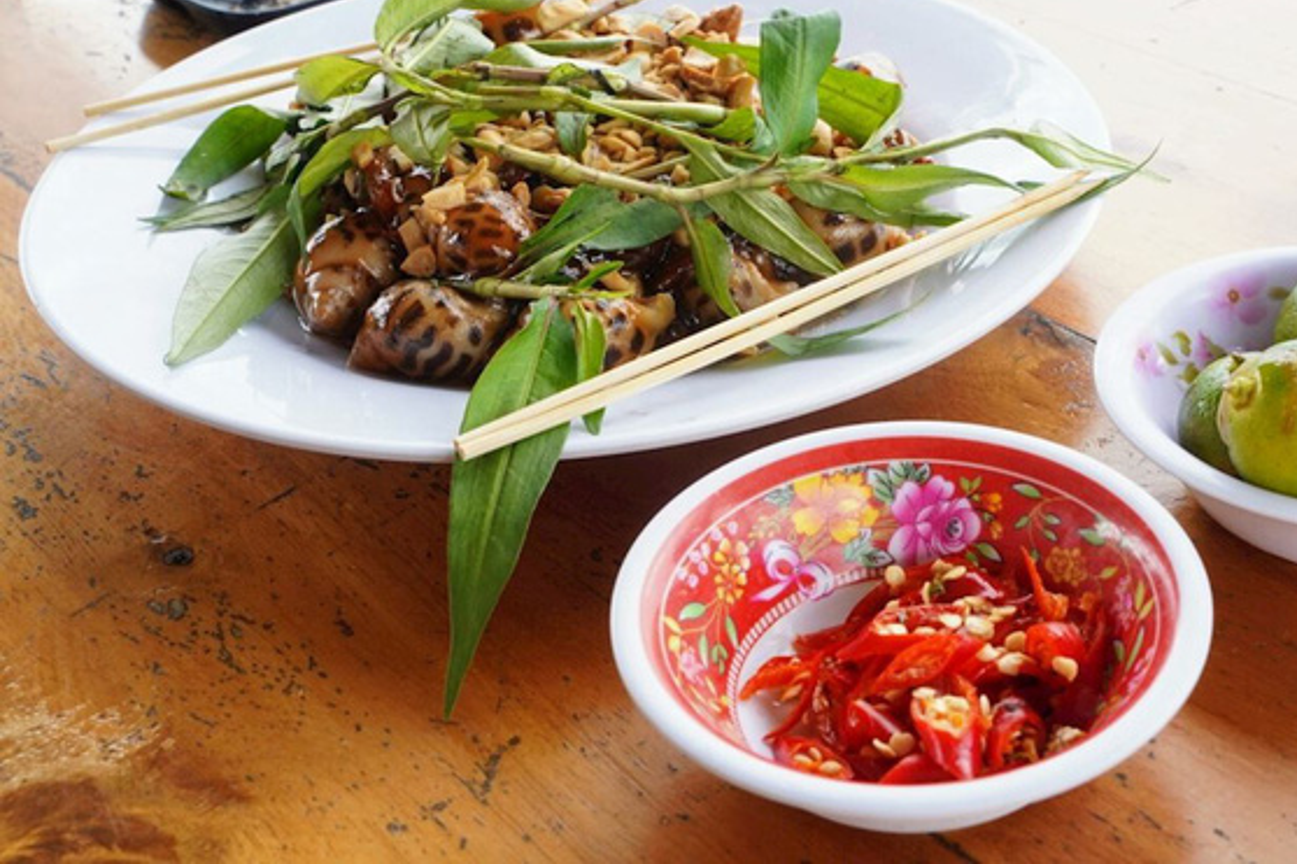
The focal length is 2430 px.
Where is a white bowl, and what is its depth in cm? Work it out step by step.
Location: (811, 581)
Edges: (611, 613), (1207, 581)
Size in the image = sqrt((1207 - 611)^2 + (613 - 581)^2) = 597 px
Actual size ≈ 11.0 cm
Depth = focal length * actual size / size in the image = 2430 * 11.0 / 597 = 44.8 cm
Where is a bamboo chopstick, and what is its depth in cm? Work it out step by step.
Location: (767, 320)
Edges: (455, 450), (1093, 180)
Size in the image = sqrt((1093 - 455)^2 + (450 - 180)^2) = 693 px
Actual size ≈ 14.2 cm
Depth = focal length * actual size / size in the image = 2430 * 14.2 / 693 = 49.8 cm
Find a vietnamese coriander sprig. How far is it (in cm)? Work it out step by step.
Location: (594, 217)
Edges: (196, 266), (1125, 161)
Size in the image = sqrt((1125 - 196)^2 + (266 - 161)^2) = 935 px
Actual size ≈ 20.7 cm
Depth = focal length * actual size / size in the image = 2430 * 20.7 / 935 = 53.8 cm
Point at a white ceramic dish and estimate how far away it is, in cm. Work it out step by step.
Location: (420, 425)
Edges: (47, 313), (1100, 136)
Size in the image = sqrt((1100 - 47)^2 + (313 - 136)^2) = 1068 px
Actual size ≈ 23.2 cm
Depth = focal length * actual size / size in the image = 2430 * 23.2 / 1068 = 52.8 cm
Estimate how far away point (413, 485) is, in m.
0.52
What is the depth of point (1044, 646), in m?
0.44
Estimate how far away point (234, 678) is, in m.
0.47
